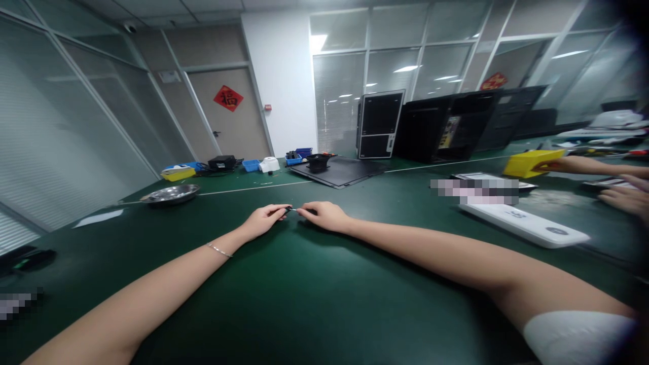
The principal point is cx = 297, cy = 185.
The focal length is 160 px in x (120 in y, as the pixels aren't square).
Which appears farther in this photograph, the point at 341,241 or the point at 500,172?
the point at 500,172

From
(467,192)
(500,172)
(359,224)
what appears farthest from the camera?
(500,172)

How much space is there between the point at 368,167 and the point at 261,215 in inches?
25.06

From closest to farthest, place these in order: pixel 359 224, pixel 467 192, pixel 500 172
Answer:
pixel 359 224
pixel 467 192
pixel 500 172

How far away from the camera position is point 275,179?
75.9cm

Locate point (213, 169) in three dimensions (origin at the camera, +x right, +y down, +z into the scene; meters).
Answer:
(-0.540, -0.140, 1.022)

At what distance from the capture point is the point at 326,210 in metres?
0.348

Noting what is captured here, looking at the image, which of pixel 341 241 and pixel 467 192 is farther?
pixel 467 192

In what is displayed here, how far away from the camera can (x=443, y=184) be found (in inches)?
20.69

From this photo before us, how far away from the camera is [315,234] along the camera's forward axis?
349mm

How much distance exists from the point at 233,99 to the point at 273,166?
8.581ft

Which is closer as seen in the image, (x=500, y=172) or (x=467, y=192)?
(x=467, y=192)

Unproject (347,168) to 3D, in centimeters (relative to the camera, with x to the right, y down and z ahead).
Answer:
(24.5, -11.3, 77.6)

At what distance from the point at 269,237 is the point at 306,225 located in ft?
0.300

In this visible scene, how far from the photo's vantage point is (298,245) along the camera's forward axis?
31.8cm

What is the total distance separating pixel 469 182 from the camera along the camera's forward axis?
0.475m

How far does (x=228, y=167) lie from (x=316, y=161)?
0.598 metres

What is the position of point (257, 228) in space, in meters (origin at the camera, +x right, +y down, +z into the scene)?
(-0.084, 0.118, 0.336)

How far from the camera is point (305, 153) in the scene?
3.479 ft

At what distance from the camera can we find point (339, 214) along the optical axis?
0.336 metres

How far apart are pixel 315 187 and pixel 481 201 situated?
0.481 meters

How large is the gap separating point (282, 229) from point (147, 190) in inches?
34.74

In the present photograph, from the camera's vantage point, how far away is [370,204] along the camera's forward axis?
0.468 m
